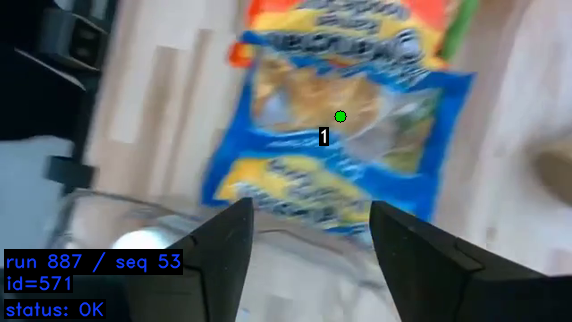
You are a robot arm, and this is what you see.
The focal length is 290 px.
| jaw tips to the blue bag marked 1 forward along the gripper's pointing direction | 59 millimeters |
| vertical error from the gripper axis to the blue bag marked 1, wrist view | up: 24 millimeters |
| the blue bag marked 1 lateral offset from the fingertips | right: 18 millimeters |
